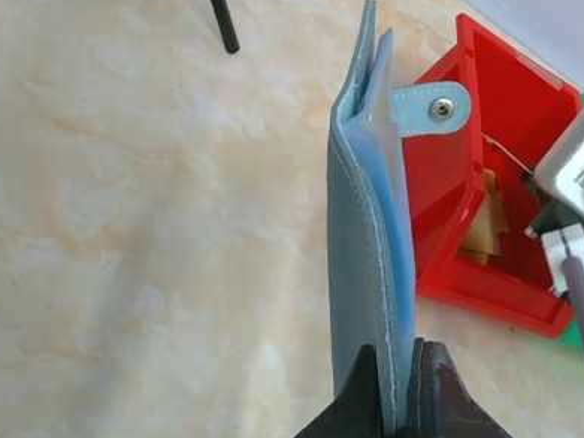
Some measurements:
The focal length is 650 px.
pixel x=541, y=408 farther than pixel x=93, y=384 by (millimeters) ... 124
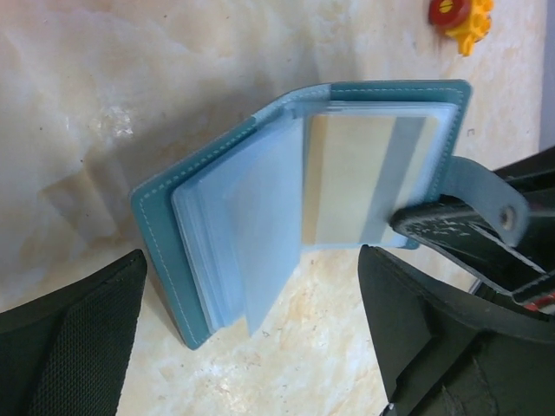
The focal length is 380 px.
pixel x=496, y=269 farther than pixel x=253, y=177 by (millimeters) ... 72
